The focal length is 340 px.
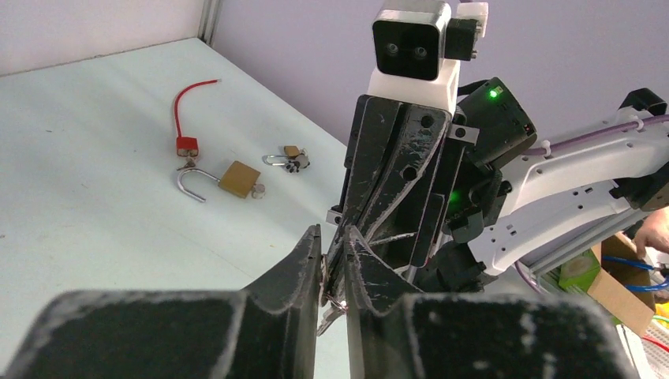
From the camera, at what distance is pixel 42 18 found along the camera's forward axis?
527mm

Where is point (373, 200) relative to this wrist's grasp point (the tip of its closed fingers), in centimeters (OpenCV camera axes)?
(2.2, -1.3, 3.9)

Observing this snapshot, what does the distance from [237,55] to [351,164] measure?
77.9 centimetres

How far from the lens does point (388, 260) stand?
0.216 meters

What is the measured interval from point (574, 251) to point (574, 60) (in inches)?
16.23

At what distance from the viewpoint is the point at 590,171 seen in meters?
0.346

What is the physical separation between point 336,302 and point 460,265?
40.1cm

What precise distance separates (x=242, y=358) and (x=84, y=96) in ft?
2.263

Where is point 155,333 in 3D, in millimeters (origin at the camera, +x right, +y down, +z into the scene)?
(-17, 13, 31)

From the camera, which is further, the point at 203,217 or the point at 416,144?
the point at 203,217

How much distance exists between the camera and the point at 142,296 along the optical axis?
34 mm

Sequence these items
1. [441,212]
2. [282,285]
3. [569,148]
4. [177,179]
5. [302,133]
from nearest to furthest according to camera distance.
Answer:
1. [282,285]
2. [441,212]
3. [569,148]
4. [177,179]
5. [302,133]

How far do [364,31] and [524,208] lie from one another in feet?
1.588

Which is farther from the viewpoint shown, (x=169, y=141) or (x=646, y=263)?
(x=646, y=263)

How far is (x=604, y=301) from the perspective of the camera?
0.755 metres

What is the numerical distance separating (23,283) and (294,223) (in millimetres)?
354

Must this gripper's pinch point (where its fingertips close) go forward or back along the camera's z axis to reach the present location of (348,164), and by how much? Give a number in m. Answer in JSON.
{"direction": "forward", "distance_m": 0.077}

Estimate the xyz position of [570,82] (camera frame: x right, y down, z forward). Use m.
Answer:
(0.428, -0.197, 0.616)

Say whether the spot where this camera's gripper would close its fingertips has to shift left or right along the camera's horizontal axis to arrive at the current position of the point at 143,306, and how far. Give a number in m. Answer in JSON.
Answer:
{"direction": "left", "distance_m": 0.017}

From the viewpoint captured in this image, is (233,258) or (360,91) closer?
(233,258)

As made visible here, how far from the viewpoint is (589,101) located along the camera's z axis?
61.8 cm

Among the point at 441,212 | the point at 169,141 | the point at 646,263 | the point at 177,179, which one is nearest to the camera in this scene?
the point at 441,212

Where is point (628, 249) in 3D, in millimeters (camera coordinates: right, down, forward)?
(783, 159, 903)

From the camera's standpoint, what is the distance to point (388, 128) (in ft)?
0.667

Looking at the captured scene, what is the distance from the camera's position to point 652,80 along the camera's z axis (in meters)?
0.567

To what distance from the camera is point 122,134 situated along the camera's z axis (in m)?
0.548

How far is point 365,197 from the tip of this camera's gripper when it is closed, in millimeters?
46
